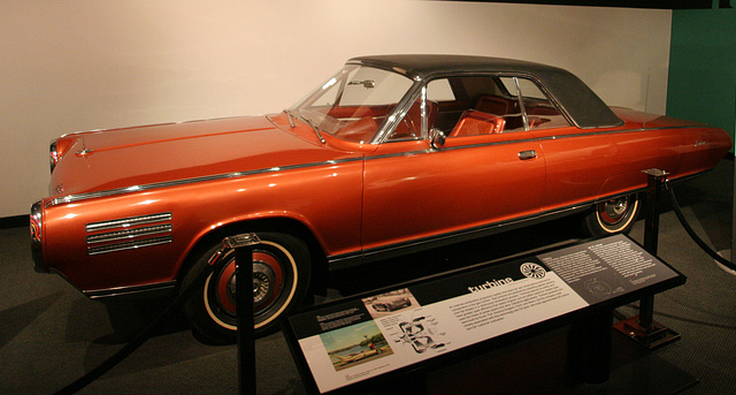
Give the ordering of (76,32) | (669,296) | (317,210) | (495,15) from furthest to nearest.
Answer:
1. (495,15)
2. (76,32)
3. (669,296)
4. (317,210)

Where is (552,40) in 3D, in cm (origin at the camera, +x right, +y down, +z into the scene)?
(216, -183, 618)

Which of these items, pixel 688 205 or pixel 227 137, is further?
pixel 688 205

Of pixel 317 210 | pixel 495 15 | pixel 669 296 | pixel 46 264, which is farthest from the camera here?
pixel 495 15

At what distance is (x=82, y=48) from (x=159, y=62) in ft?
1.93

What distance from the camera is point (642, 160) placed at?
3672 millimetres

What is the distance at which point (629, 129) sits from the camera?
3.70m

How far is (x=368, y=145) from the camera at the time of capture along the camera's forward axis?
2.91 metres

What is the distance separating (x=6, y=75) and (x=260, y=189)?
2948 millimetres

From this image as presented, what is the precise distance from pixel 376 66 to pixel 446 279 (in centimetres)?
188

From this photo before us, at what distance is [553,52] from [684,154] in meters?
2.72

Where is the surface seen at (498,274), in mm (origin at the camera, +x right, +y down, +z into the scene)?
(530, 313, 2146)

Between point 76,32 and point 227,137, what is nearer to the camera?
point 227,137

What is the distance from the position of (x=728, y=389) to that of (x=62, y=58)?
494 cm

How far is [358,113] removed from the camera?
3445 millimetres

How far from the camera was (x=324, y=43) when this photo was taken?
514cm

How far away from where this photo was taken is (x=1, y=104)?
419 cm

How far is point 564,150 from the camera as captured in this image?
3.37m

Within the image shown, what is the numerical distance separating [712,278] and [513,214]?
1.40 metres

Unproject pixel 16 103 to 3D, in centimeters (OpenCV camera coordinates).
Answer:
(-281, -75, 423)

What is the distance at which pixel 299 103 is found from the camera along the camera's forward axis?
3.84 meters

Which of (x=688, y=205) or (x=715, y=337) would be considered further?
(x=688, y=205)

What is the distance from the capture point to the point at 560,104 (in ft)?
11.7
